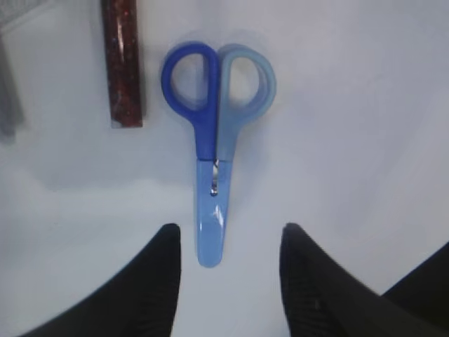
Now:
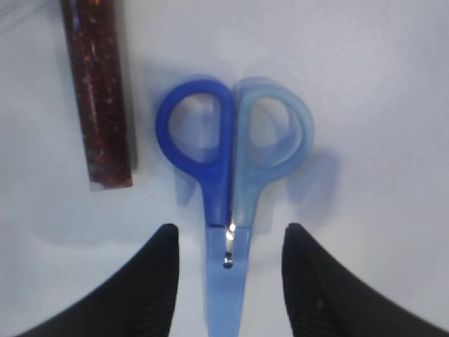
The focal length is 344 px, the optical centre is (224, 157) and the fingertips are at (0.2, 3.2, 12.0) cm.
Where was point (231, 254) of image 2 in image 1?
[216, 185]
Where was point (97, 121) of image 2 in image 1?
[120, 71]
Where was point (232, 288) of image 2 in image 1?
[217, 212]
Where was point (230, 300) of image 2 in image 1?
[216, 222]
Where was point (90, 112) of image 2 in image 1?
[115, 64]
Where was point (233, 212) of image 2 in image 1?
[218, 149]
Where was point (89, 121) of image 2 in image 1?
[114, 70]
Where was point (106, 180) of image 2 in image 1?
[123, 119]
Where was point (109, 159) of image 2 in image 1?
[127, 102]
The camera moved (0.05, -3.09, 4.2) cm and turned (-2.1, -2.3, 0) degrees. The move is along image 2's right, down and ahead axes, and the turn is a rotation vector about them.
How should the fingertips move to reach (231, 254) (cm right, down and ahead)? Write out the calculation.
In image 1: (216, 185)
Lens distortion: small
Corrected for the turn = (216, 185) rotated by (2.1, 2.3, 0) degrees = (230, 172)
Shift in y = 172 - 254 = -82 px
Pixels from centre = 172 - 157 = 15 px
Depth = (focal length × move down - pixels from centre × move ahead) / shift = (344 × (-3.09) - 15 × 4.2) / (-82) = (-1062.96 - 63) / (-82) = -1125.96 / (-82) = 13.7 cm
Right of the camera = (x - centre x) × depth / focal length = (231 - 224) × 13.7 / 344 = 0.3 cm
Down from the camera = (y - centre y) × depth / focal length = (254 - 157) × 13.7 / 344 = 3.9 cm
Offset = (right, down, depth) - fingertips = (0.3, 3.9, 13.7) - (0.2, 3.2, 12.0) = (0.1, 0.7, 1.7) cm
If I closed now, would that point be between the fingertips? maybe
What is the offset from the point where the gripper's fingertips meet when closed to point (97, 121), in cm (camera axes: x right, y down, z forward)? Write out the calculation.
In image 1: (120, 71)
Lens distortion: small
Corrected for the turn = (120, 71) rotated by (2.1, 2.3, 0) degrees = (134, 59)
Shift in y = 59 - 121 = -62 px
Pixels from centre = 59 - 157 = -98 px
Depth = (focal length × move down - pixels from centre × move ahead) / shift = (344 × (-3.09) - (-98) × 4.2) / (-62) = (-1062.96 - (-411.6)) / (-62) = -651.36 / (-62) = 10.5 cm
Right of the camera = (x - centre x) × depth / focal length = (97 - 224) × 10.5 / 344 = -3.9 cm
Down from the camera = (y - centre y) × depth / focal length = (121 - 157) × 10.5 / 344 = -1.1 cm
Offset = (right, down, depth) - fingertips = (-3.9, -1.1, 10.5) - (0.2, 3.2, 12.0) = (-4.1, -4.3, -1.5) cm
If I closed now, would that point be between the fingertips? no
